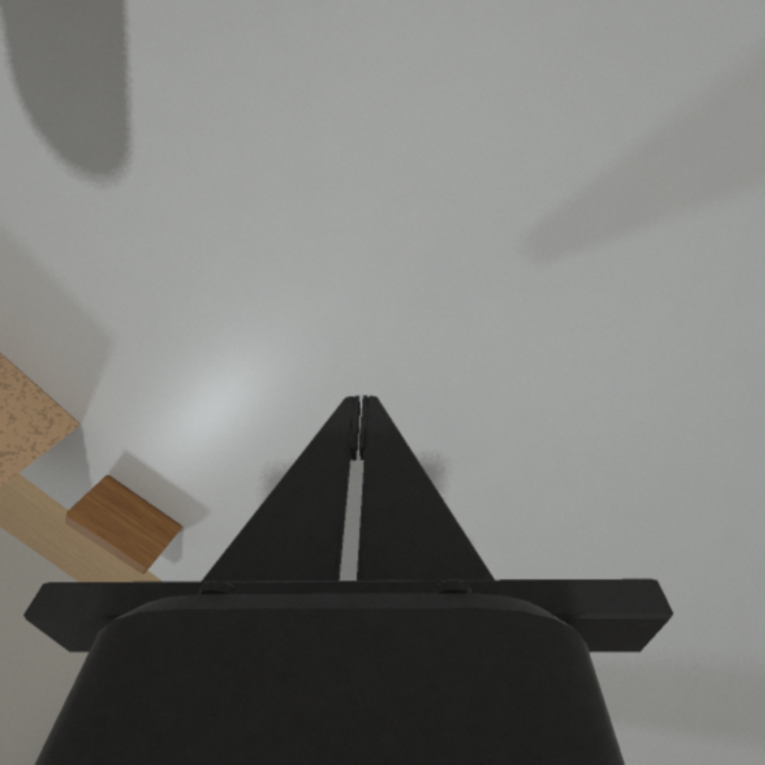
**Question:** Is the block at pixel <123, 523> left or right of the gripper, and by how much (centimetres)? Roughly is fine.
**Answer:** 16 cm left, roughly.

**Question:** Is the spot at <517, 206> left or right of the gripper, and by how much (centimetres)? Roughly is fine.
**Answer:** 4 cm right, roughly.

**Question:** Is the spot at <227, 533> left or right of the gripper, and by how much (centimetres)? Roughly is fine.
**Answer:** 9 cm left, roughly.

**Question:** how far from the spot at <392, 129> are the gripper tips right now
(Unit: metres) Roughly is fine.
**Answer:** My estimate: 0.07 m.

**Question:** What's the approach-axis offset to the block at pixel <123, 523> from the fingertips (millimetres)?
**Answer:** Close to 65 mm.

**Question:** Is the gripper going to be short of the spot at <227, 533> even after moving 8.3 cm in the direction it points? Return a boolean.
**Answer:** False

